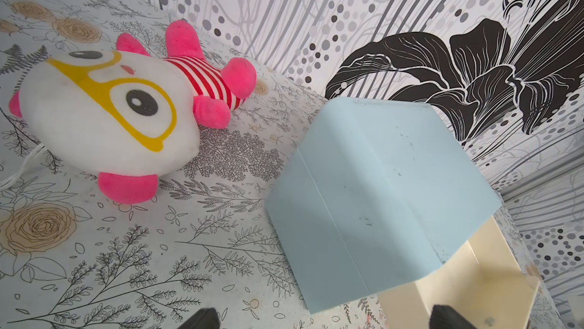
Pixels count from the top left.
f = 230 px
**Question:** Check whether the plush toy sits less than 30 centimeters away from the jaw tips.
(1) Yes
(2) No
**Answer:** (1)

